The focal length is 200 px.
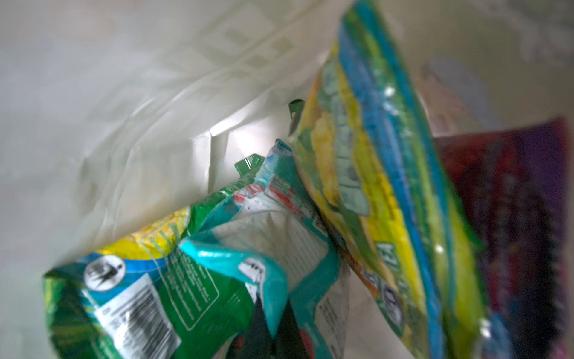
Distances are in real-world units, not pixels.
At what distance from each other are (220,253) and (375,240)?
0.063 metres

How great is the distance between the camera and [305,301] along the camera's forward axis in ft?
0.299

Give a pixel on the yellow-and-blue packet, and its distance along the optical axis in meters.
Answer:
(372, 186), 0.067 meters

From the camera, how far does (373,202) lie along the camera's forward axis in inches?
2.75

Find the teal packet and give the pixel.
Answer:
(273, 248)

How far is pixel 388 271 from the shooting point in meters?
0.077

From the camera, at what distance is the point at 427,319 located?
68 mm

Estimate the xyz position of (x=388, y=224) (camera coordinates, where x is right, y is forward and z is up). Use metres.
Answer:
(0.038, 0.067, -0.014)

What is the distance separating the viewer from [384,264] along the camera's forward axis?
0.078 meters

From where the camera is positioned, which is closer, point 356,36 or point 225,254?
point 356,36

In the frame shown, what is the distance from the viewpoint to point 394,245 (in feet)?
0.224

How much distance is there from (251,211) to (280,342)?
0.058m

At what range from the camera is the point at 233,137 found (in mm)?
181

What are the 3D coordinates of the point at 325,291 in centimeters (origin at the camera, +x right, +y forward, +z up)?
(2.4, 10.1, -5.2)

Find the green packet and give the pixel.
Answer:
[130, 295]

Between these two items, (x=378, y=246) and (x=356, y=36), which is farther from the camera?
(x=378, y=246)

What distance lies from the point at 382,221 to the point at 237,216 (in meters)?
0.069

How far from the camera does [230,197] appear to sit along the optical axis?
0.115 meters

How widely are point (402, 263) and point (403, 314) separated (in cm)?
2.5
